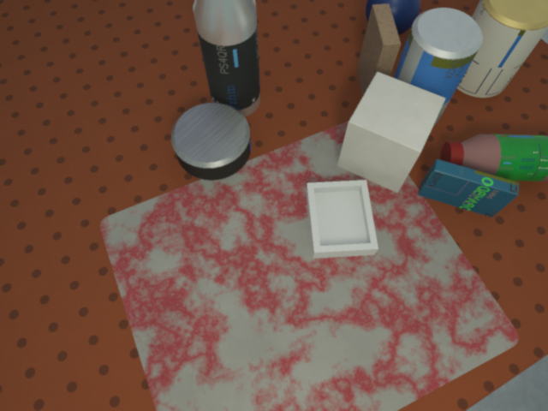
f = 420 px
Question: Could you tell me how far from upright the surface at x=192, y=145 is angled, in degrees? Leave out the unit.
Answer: 90

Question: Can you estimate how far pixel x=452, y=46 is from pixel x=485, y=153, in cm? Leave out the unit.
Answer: 11.4

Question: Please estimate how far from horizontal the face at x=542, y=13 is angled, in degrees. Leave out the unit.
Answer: 0

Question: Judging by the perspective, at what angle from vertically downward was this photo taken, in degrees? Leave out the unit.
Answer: 26

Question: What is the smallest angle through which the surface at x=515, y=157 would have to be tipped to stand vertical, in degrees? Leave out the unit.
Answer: 57

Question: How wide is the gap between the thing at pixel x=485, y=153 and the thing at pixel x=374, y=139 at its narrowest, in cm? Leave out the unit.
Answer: 2.1

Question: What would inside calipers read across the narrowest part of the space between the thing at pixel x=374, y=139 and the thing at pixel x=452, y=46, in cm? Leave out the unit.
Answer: 0.8

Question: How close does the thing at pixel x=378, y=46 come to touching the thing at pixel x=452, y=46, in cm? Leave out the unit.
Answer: 0.5

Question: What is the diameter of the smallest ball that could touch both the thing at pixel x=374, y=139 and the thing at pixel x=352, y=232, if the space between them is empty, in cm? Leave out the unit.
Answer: 1.1

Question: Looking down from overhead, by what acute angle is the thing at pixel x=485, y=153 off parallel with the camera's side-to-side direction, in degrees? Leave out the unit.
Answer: 2

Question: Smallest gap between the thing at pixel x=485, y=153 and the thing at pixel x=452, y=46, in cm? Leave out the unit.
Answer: 3.3

